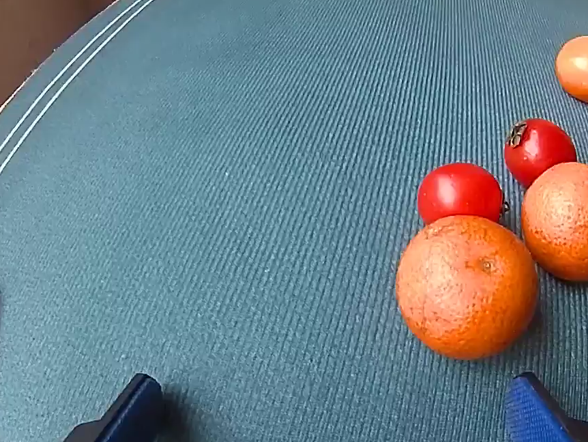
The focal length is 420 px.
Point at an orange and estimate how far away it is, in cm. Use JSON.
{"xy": [466, 277], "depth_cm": 10.0}
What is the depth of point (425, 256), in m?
0.106
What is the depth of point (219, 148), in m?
0.171
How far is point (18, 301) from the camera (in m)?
0.134
